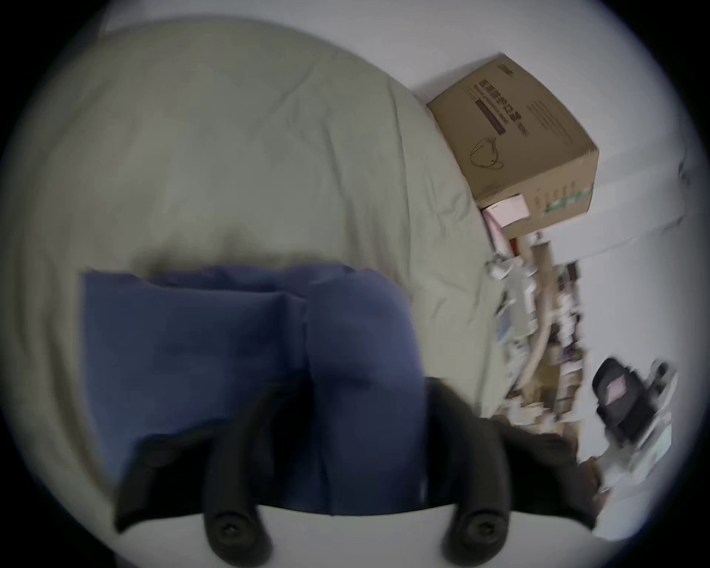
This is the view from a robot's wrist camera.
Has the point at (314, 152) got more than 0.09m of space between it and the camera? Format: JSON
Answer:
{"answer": true}
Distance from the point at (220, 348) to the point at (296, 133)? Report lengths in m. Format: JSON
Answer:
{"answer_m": 0.221}
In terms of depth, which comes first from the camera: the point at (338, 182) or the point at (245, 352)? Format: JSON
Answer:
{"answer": "point at (245, 352)"}
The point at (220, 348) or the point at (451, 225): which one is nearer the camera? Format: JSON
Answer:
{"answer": "point at (220, 348)"}
